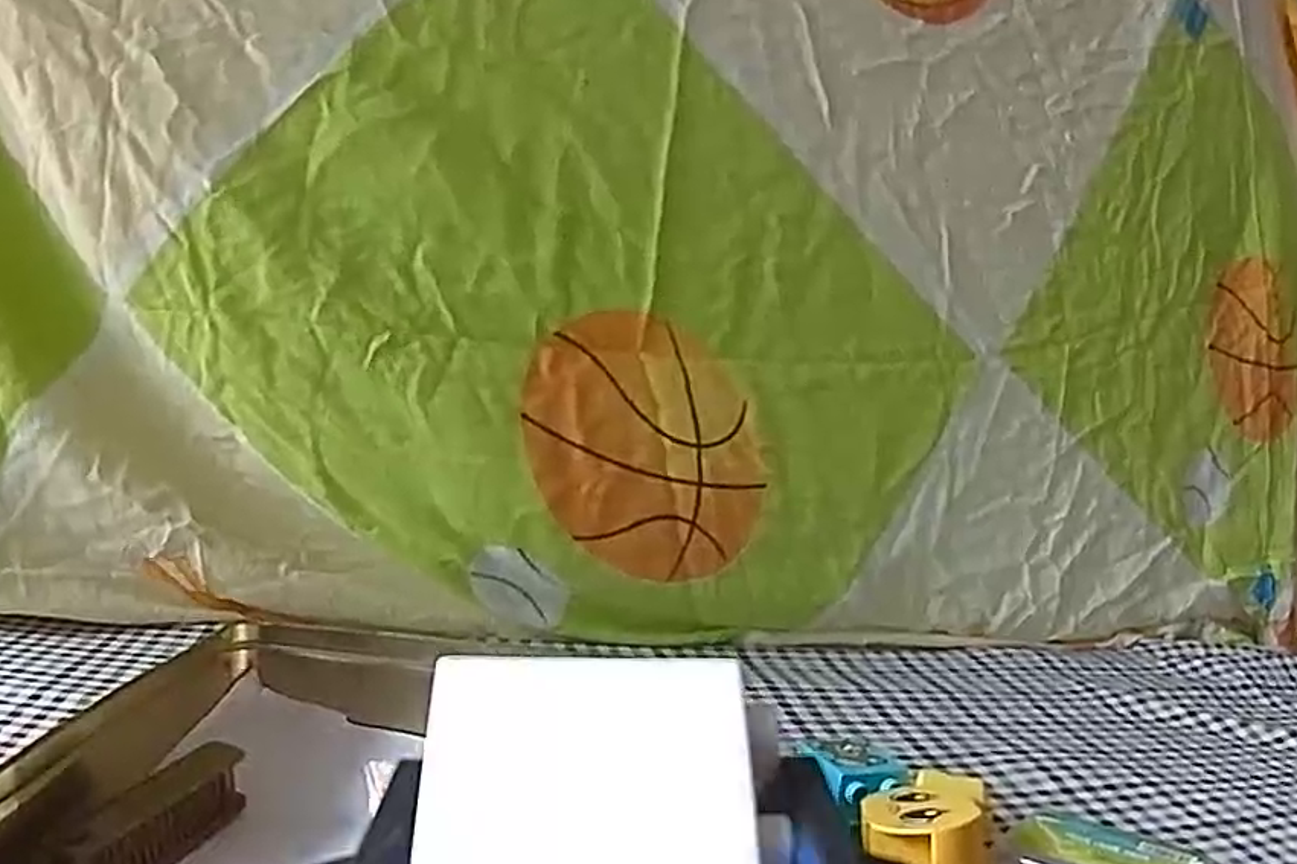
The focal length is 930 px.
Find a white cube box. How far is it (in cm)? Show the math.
Pixel: (584, 829)
Endpoints: (416, 815), (755, 815)
Apparent size = 755 - 416 = 339 px
Physical size ≈ 3.8 cm
Depth = focal length * physical size / apparent size = 930 * 3.8 / 339 = 10.4 cm
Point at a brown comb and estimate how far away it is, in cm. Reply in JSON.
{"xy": [144, 829], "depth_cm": 25.0}
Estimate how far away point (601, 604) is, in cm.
57.8
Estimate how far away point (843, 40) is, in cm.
53.5
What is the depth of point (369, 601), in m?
0.561
